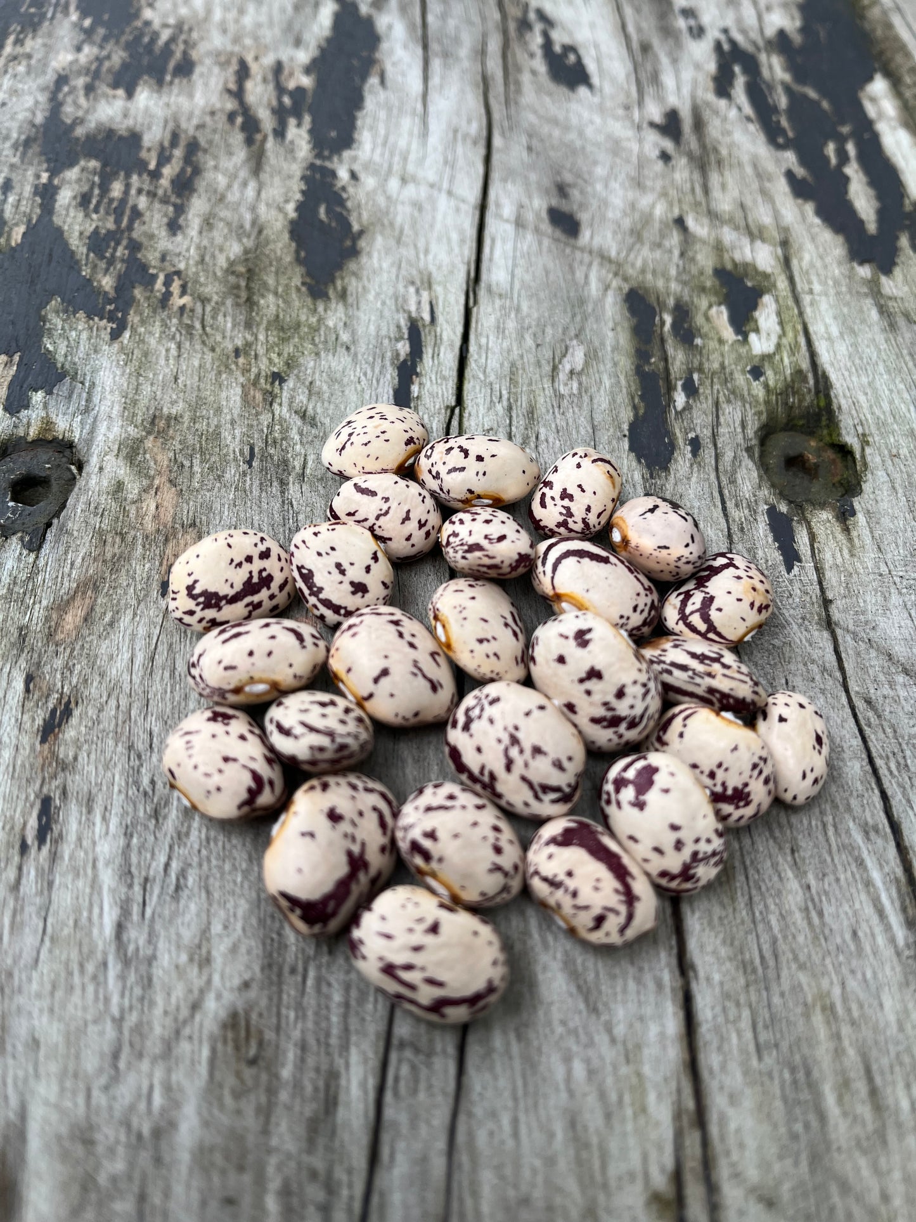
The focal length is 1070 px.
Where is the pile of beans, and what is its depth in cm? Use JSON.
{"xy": [499, 727], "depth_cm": 10.3}
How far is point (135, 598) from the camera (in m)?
0.122
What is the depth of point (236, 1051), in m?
0.095
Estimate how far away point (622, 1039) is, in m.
0.098
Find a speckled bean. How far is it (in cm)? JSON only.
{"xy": [429, 954], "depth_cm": 9.3}
